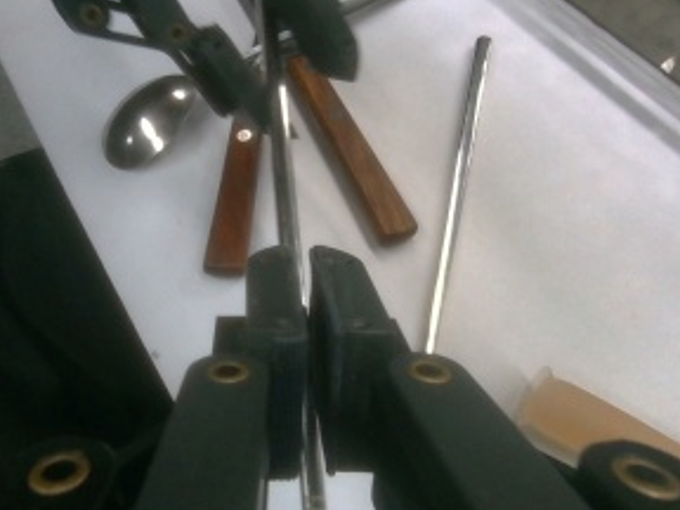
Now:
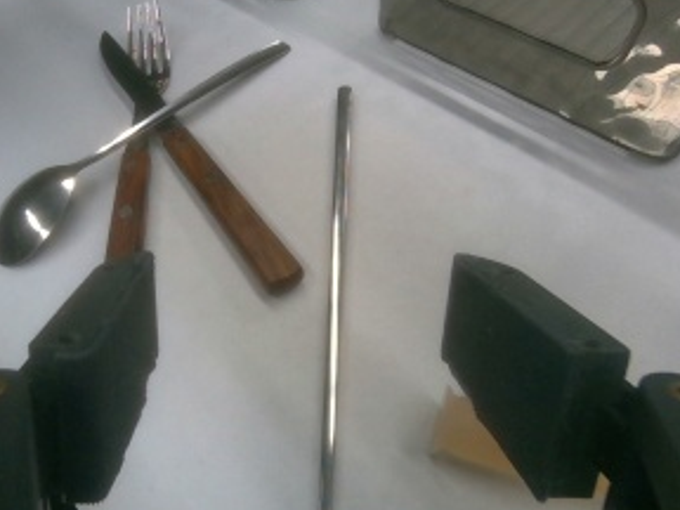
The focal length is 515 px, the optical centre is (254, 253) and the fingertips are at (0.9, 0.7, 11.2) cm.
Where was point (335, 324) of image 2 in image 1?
[441, 285]
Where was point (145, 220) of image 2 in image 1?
[262, 147]
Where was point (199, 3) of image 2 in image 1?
out of view
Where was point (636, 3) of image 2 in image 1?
out of view
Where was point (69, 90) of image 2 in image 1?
out of view
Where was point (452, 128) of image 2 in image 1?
[590, 103]
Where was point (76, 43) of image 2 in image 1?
out of view
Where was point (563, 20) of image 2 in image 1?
out of view
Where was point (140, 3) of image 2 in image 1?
out of view
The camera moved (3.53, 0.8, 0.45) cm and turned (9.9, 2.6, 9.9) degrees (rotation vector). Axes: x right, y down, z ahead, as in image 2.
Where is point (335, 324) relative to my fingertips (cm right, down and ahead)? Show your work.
Match in image 1: (441, 285)
Lens distortion: small
With the camera's turn undone = (441, 285) rotated by (-9.9, -2.6, -9.9) degrees = (429, 343)
Disparity in x = 429 - 335 = 94 px
Pixels from centre = 429 - 254 = 175 px
Depth = (focal length · move right - pixels from centre · move ahead) / disparity = (515 · 3.53 - 175 · 0.45) / 94 = (1817.95 - 78.75) / 94 = 1739.2 / 94 = 18.5 cm
Right of the camera = (x - centre x) · depth / focal length = (335 - 254) · 18.5 / 515 = 2.9 cm
Down from the camera = (y - centre y) · depth / focal length = (324 - 253) · 18.5 / 515 = 2.6 cm
From the fingertips = (right, down, depth) - fingertips = (2.9, 2.6, 18.5) - (0.9, 0.7, 11.2) = (2.0, 1.9, 7.3) cm
Is that point where the fingertips would close? no
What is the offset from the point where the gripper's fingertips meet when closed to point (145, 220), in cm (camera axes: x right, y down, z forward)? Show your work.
Match in image 1: (262, 147)
Lens distortion: small
With the camera's turn undone = (262, 147) rotated by (-9.9, -2.6, -9.9) degrees = (228, 239)
Disparity in x = 228 - 145 = 83 px
Pixels from centre = 228 - 254 = -26 px
Depth = (focal length · move right - pixels from centre · move ahead) / disparity = (515 · 3.53 - (-26) · 0.45) / 83 = (1817.95 - (-11.7)) / 83 = 1829.65 / 83 = 22.0 cm
Right of the camera = (x - centre x) · depth / focal length = (145 - 254) · 22.0 / 515 = -4.7 cm
Down from the camera = (y - centre y) · depth / focal length = (220 - 253) · 22.0 / 515 = -1.4 cm
From the fingertips = (right, down, depth) - fingertips = (-4.7, -1.4, 22.0) - (0.9, 0.7, 11.2) = (-5.6, -2.1, 10.8) cm
Is that point where the fingertips would close? no
